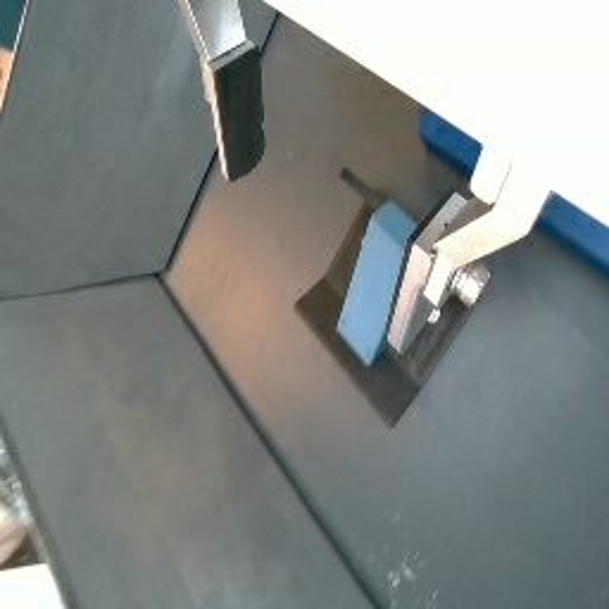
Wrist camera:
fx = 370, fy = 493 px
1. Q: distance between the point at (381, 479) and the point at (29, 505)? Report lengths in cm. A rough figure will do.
35
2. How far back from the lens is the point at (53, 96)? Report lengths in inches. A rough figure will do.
15
